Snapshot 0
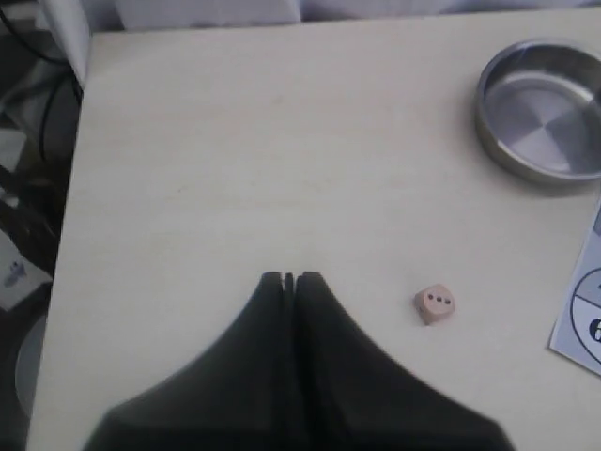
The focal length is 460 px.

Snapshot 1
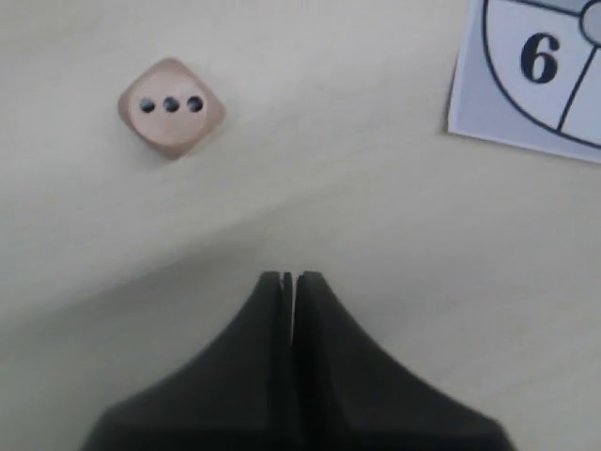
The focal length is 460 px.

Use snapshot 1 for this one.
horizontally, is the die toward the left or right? left
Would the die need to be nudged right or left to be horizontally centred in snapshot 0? left
